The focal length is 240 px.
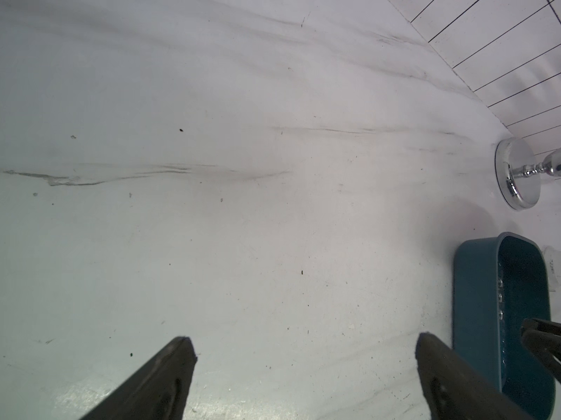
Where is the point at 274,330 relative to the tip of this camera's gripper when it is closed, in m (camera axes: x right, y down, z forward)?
(-0.011, 0.063, 0.143)

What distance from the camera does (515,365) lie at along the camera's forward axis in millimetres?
367

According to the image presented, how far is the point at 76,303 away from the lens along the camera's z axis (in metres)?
0.180

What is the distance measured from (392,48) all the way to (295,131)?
24.6cm

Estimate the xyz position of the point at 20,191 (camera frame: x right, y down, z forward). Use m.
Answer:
(-0.181, -0.012, 0.175)

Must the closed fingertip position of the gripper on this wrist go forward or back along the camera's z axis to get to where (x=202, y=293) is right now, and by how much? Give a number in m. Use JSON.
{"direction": "forward", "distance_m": 0.119}

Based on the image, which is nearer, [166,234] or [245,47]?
[166,234]

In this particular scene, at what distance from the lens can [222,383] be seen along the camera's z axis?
0.213 m

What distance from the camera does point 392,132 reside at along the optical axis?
34.6cm

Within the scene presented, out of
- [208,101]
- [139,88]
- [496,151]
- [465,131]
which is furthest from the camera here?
[496,151]

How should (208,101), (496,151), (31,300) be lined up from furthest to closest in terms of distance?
(496,151), (208,101), (31,300)

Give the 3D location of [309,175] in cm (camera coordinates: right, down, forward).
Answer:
(3.5, -3.8, 27.6)

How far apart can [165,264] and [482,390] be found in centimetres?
21.0

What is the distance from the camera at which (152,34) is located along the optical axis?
223 millimetres

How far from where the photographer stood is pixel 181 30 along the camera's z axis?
23.4 cm

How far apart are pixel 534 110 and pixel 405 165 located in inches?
14.51

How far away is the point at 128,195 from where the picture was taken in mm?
201

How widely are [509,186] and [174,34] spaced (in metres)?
0.616

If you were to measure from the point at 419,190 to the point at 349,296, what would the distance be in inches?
7.86

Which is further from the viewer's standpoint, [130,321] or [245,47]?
[245,47]

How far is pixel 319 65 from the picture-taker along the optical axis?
0.301 meters

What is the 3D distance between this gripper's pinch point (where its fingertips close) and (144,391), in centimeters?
5.1

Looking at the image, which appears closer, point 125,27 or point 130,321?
point 130,321

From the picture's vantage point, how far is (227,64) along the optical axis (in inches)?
9.83

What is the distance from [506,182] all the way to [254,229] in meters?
0.532

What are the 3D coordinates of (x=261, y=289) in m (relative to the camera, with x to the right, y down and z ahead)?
(-0.018, 0.075, 0.237)

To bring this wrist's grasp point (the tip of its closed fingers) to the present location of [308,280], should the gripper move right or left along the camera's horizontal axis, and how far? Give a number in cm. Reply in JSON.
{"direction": "right", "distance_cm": 2.6}
